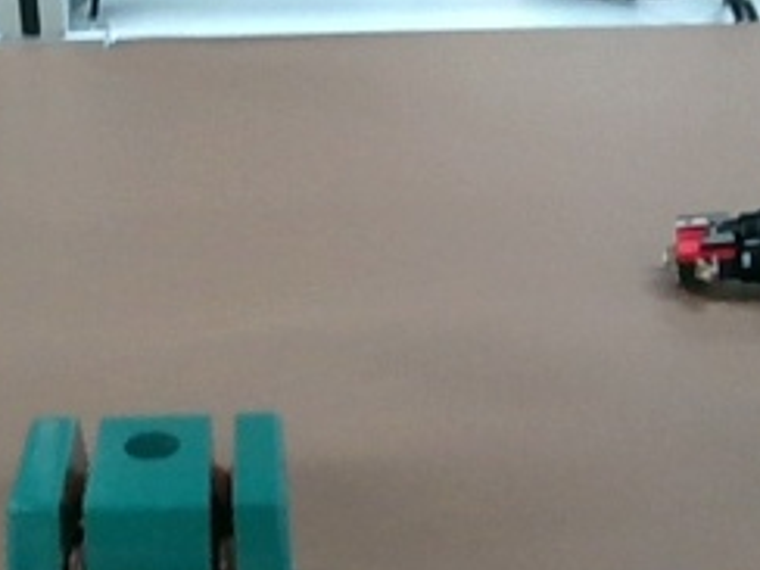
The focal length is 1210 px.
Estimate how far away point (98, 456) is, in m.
0.19
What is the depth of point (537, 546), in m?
0.25
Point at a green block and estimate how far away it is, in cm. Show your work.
Pixel: (147, 512)
Edges: (85, 520), (210, 520)
Size in the image = 210 − 85 = 125 px
Physical size ≈ 1.8 cm
Distance = focal length × physical size / size in the image = 1210 × 1.8 / 125 = 17.4 cm
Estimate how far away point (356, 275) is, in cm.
37.8
